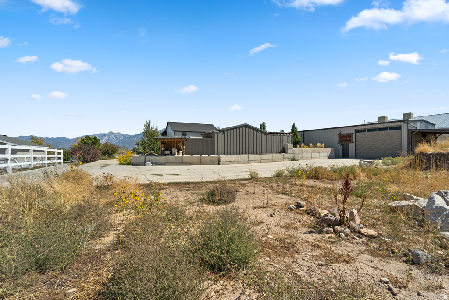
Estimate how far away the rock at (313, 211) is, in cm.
362.0
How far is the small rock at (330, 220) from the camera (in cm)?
314.0
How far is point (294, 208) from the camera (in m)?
4.314
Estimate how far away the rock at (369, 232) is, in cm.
304.6
